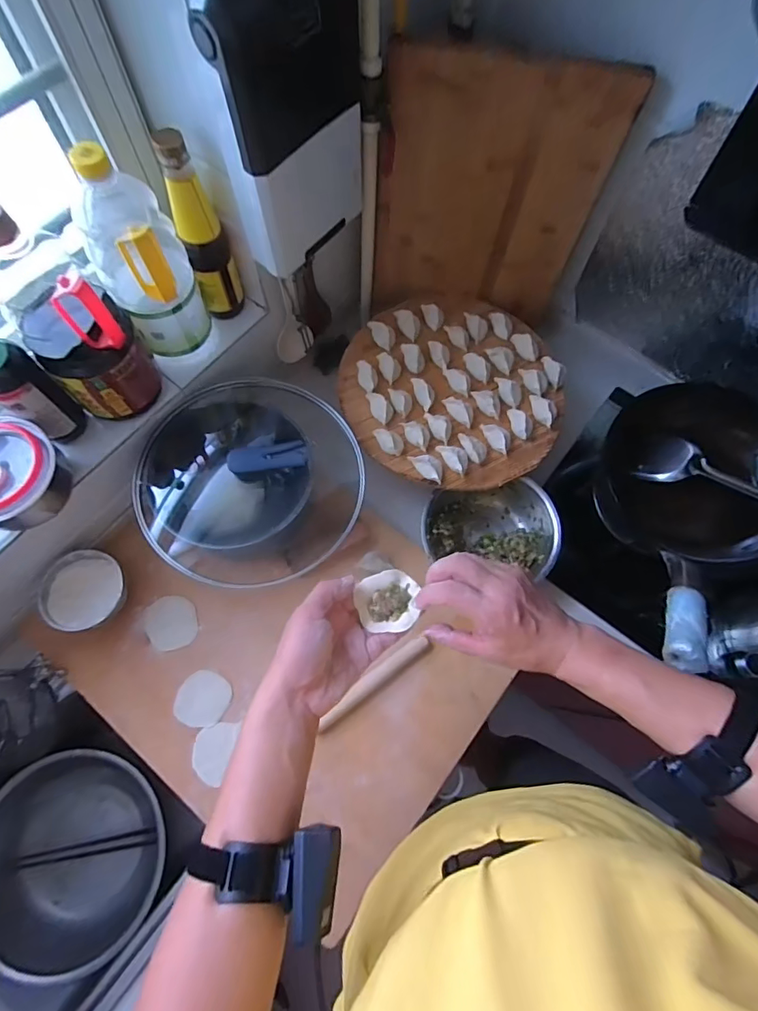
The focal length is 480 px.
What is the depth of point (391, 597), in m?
0.490
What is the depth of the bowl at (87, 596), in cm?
72.6
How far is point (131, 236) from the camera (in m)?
0.553
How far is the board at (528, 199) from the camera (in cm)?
74.8
